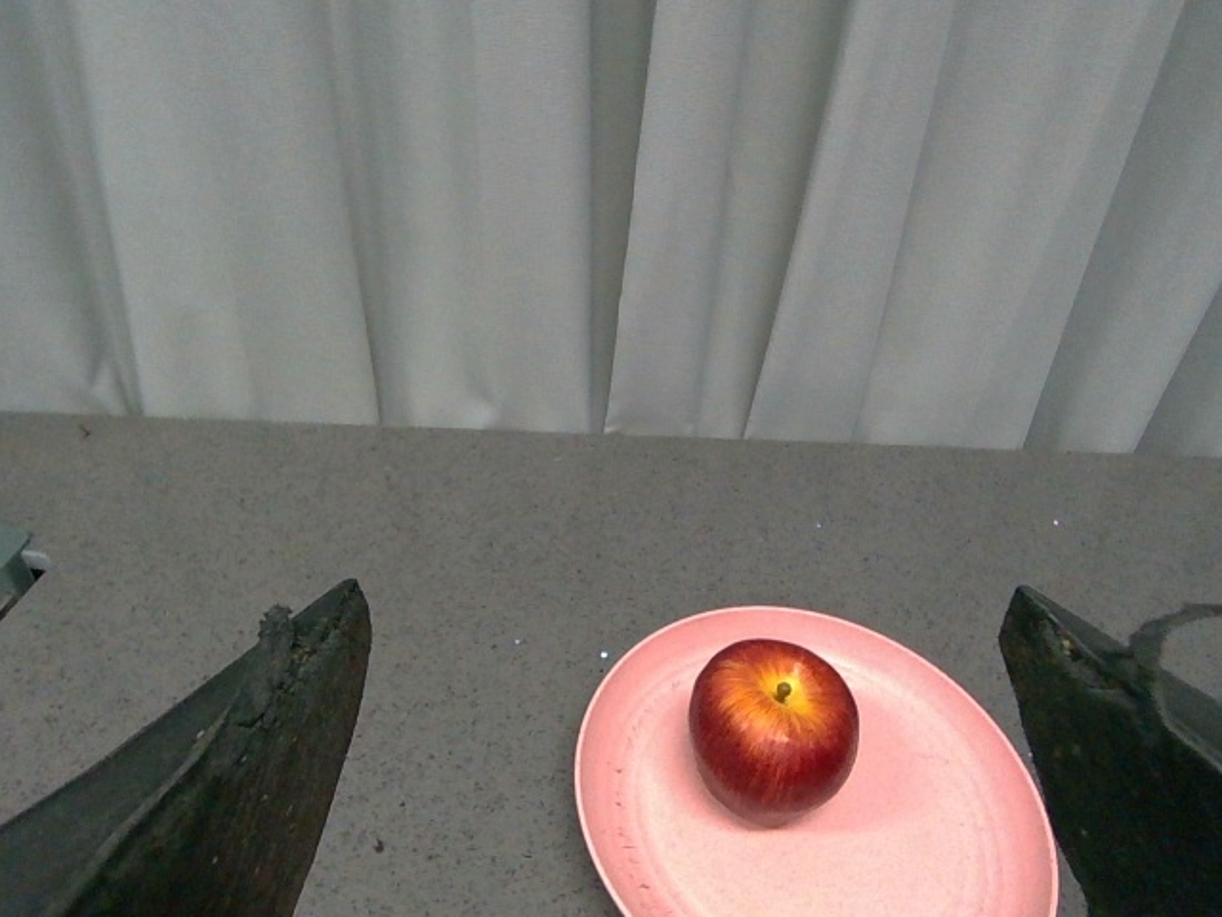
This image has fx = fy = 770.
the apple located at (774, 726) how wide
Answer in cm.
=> 7.9 centimeters, roughly.
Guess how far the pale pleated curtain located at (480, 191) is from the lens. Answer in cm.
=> The depth is 57.0 centimeters.
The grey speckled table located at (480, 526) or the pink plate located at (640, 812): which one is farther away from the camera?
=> The grey speckled table is deeper.
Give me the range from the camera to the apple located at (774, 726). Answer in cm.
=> It's about 33.9 centimeters away.
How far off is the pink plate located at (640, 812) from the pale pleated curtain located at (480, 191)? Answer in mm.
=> I'd say 440 millimeters.
